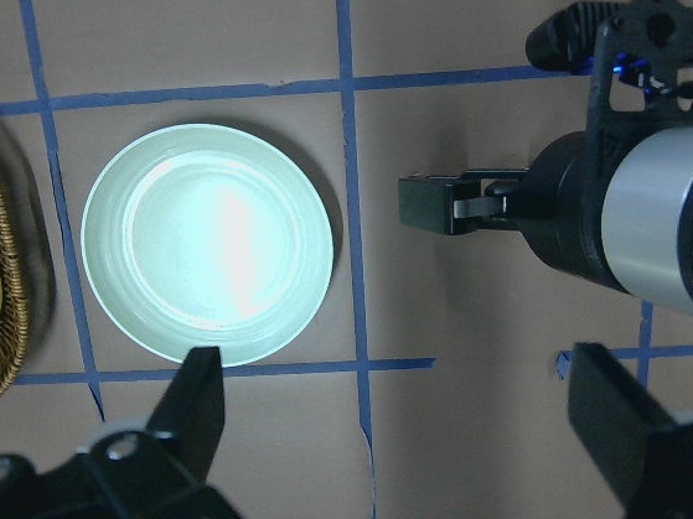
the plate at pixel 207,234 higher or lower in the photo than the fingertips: Higher.
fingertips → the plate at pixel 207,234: 0.335 m.
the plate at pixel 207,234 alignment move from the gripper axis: Left 0.135 m, down 0.037 m.
